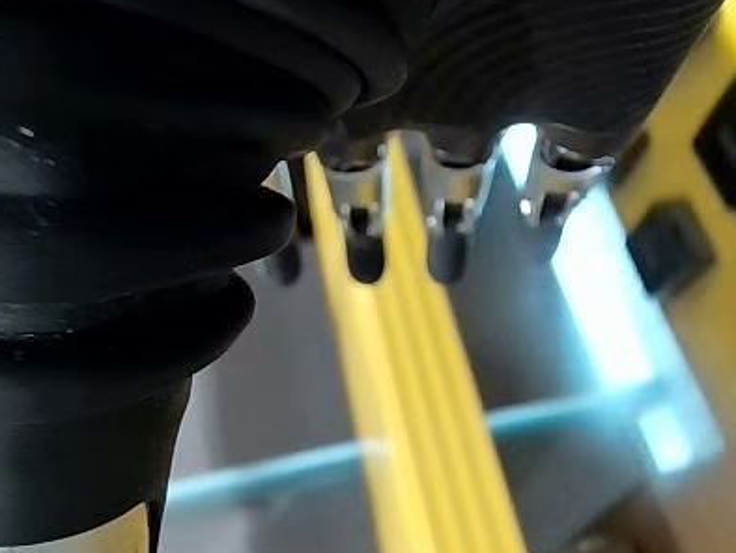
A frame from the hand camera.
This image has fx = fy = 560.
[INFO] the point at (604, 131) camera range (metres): 0.111
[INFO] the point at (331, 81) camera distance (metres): 0.066
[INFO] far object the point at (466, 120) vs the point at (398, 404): point at (398, 404)
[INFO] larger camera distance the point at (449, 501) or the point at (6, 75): point at (449, 501)
